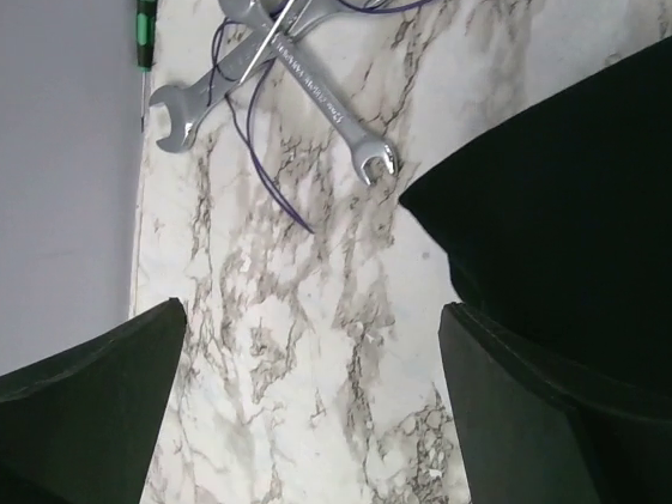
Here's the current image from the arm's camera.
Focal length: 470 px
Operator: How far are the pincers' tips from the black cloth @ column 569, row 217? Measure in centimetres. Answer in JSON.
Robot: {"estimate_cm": 10.3}
